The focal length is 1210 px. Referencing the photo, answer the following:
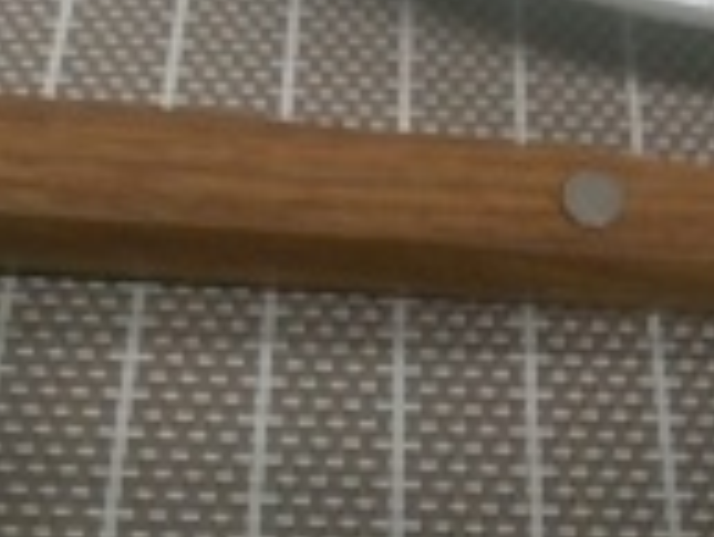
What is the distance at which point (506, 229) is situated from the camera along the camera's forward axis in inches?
4.36

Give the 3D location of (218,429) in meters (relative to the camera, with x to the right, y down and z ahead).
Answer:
(-0.013, 0.015, 0.112)

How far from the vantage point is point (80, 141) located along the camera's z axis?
11.1 centimetres

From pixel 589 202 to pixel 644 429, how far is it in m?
0.02

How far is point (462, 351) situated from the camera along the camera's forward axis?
0.386 feet

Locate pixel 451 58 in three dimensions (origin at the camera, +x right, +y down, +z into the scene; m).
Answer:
(0.011, -0.024, 0.135)

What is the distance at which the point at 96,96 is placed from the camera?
13.0 cm

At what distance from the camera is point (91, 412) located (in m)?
0.11

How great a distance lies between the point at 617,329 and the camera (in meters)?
0.12

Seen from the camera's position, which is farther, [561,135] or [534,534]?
[561,135]

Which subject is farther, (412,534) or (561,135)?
(561,135)

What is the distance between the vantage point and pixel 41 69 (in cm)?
13.1

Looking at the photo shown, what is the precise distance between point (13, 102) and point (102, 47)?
2.3 centimetres

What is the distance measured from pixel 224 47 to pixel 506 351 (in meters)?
0.05

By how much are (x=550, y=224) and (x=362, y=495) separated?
0.03 m

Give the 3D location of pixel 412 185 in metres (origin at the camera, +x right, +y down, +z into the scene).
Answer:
(0.005, -0.008, 0.112)

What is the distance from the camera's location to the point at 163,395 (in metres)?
0.11

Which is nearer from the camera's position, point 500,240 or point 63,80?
point 500,240

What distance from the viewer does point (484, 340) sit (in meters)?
0.12

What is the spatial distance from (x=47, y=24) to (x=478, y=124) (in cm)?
4.9
